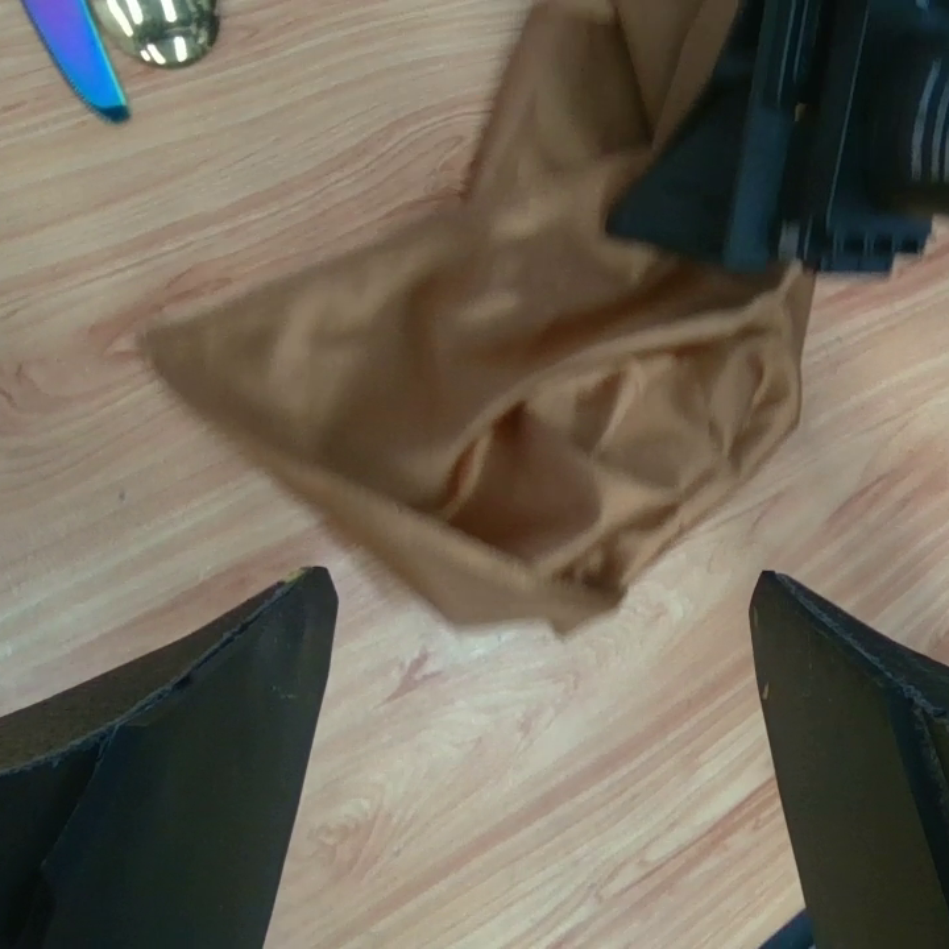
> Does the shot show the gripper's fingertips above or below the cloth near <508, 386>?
In the shot, the gripper's fingertips are below the cloth near <508, 386>.
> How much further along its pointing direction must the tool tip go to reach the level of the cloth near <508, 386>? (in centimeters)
16.8 cm.
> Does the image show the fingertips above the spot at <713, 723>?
Yes.
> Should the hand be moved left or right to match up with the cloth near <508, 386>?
Left, as far as I can tell.
